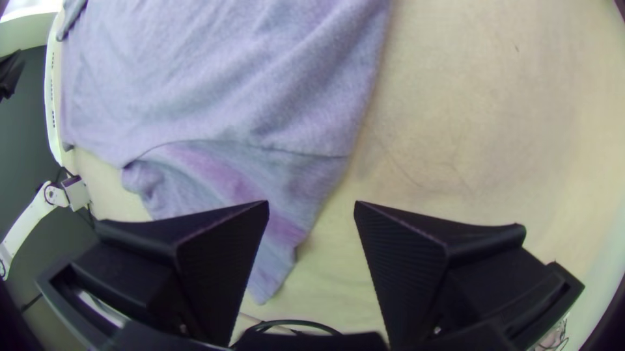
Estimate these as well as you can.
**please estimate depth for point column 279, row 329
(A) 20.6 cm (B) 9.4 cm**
(A) 20.6 cm

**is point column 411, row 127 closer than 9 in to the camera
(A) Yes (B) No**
(A) Yes

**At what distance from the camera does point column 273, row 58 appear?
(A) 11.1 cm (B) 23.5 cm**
(A) 11.1 cm

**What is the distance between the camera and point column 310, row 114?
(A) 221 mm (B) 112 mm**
(B) 112 mm

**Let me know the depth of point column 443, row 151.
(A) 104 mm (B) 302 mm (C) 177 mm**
(A) 104 mm

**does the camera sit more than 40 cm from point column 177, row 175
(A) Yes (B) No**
(B) No

